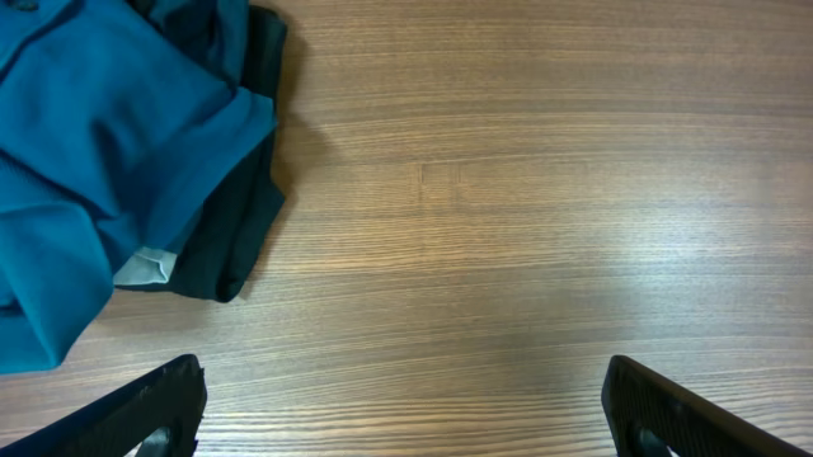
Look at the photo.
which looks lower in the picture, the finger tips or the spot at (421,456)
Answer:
The spot at (421,456).
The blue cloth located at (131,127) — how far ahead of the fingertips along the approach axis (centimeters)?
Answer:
About 15.7 centimetres.
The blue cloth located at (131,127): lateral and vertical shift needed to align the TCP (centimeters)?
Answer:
Left: 15.3 centimetres, up: 2.3 centimetres.
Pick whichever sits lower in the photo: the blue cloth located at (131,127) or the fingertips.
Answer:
The fingertips.
